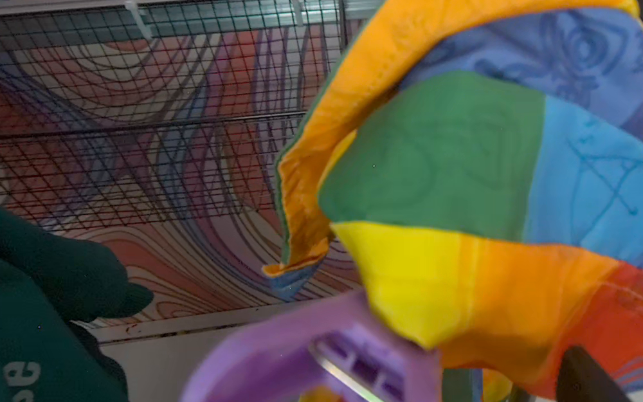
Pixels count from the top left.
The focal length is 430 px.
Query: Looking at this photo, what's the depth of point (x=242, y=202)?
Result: 60.6 centimeters
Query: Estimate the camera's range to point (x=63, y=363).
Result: 32.9 centimeters
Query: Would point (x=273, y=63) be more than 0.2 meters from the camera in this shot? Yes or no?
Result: yes
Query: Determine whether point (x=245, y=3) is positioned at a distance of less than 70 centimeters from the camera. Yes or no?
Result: yes
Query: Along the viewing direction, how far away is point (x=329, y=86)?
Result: 10.4 centimeters
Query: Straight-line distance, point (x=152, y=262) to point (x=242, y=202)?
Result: 16.5 centimeters
